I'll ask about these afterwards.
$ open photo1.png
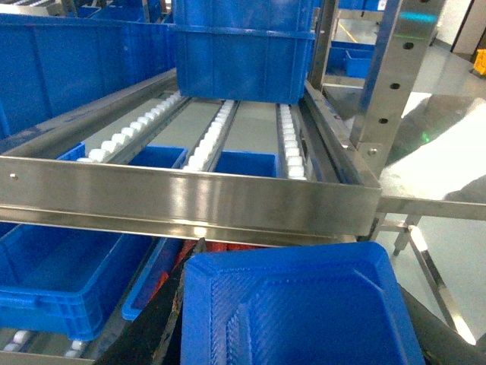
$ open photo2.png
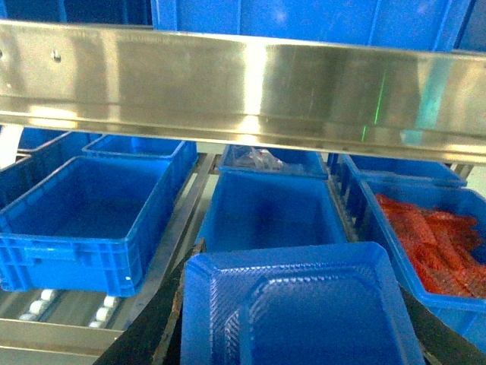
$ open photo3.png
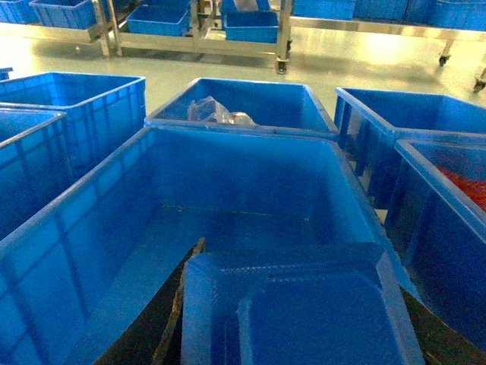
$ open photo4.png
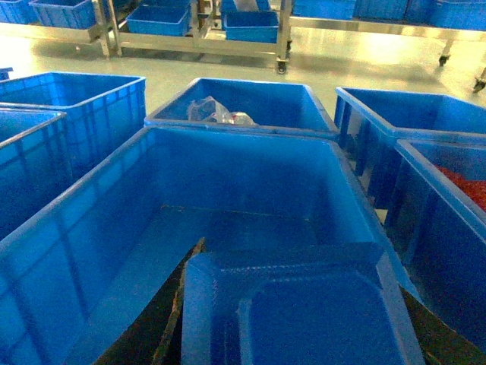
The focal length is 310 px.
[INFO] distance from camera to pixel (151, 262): 453 mm
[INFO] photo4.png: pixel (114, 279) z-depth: 413 mm
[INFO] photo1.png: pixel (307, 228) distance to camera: 368 mm
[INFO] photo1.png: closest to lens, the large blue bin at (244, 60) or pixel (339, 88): the large blue bin at (244, 60)
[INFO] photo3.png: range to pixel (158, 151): 528 mm
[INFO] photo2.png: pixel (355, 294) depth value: 62 mm
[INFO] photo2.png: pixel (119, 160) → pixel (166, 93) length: 755 mm
